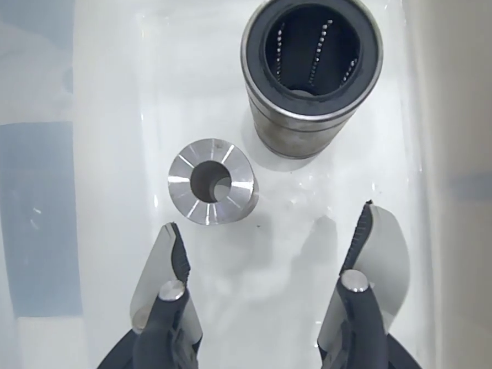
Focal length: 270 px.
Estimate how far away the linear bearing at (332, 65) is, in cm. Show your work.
Actual size ≈ 5.0 cm
Opposite edges: (245, 85), (383, 55)
Size in pixels = sqrt((383 - 245)^2 + (85 - 55)^2) = 141 px
Depth = focal length * actual size / size in pixels = 270 * 5.0 / 141 = 9.6 cm
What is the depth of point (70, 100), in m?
0.161
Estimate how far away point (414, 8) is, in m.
0.150
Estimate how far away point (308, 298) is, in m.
0.165
